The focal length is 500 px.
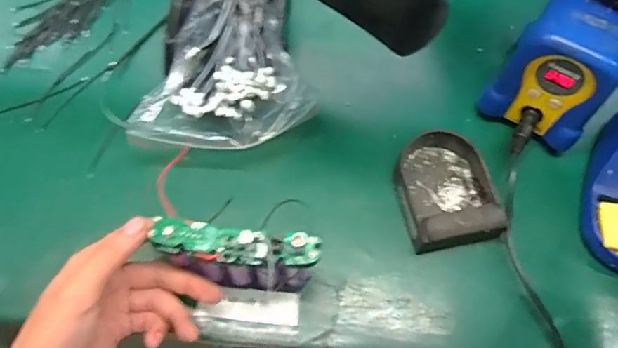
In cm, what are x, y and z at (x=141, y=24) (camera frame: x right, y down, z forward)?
(-17.8, -15.8, 53.0)

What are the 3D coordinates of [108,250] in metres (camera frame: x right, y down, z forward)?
(-0.130, 0.050, 0.325)

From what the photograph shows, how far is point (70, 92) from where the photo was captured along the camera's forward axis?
496 millimetres

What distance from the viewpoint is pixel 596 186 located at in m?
0.441

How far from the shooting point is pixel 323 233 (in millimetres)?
440

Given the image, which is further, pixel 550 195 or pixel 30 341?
pixel 550 195

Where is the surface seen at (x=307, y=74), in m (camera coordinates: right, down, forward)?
(-0.001, -0.101, 0.508)

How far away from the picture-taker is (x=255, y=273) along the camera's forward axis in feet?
1.328

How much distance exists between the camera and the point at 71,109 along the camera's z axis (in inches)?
19.27

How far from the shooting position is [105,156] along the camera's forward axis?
46.7 centimetres

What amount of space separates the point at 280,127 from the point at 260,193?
0.211 ft

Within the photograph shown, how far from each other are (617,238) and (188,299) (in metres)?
0.368

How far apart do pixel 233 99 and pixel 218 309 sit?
0.175 m

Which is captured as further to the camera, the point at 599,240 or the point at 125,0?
the point at 125,0

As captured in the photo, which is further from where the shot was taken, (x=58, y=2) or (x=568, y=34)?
(x=58, y=2)

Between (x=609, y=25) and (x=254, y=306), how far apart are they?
1.196ft

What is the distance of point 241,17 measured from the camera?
50.4 cm

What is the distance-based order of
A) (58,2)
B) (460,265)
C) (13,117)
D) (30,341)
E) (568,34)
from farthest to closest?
(58,2) → (13,117) → (460,265) → (568,34) → (30,341)

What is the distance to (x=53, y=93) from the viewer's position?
0.498 m

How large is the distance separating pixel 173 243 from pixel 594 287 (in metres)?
0.370

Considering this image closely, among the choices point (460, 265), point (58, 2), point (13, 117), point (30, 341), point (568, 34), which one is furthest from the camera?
point (58, 2)

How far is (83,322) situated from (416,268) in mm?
262

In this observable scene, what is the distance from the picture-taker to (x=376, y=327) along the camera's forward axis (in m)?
0.406
